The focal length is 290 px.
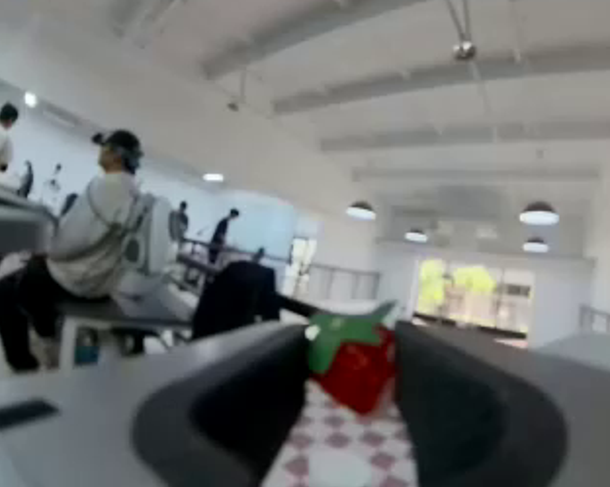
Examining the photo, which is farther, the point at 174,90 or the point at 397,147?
the point at 397,147

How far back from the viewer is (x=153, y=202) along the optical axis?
151.8 centimetres

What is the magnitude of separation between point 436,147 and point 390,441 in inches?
196.97

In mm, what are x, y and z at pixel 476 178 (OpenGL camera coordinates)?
(3588, 1268, -5427)

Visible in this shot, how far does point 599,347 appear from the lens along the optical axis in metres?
1.587

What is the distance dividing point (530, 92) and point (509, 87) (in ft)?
1.113

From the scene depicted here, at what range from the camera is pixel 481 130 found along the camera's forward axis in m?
4.110

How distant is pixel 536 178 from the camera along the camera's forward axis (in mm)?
4598

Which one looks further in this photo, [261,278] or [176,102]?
[176,102]

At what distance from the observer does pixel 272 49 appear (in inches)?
126.83

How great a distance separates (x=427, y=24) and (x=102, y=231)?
3431mm

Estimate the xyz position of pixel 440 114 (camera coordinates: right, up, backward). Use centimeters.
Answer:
(218.7, 205.0, -410.7)

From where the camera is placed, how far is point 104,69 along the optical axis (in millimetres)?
3655

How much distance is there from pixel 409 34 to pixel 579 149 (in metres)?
3.654

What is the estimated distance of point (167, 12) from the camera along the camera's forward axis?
261.1 cm

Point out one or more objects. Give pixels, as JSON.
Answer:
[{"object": "plate", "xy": [341, 470]}, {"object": "small red strawberry", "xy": [358, 368]}]

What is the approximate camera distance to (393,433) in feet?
2.900

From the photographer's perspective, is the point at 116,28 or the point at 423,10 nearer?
the point at 423,10
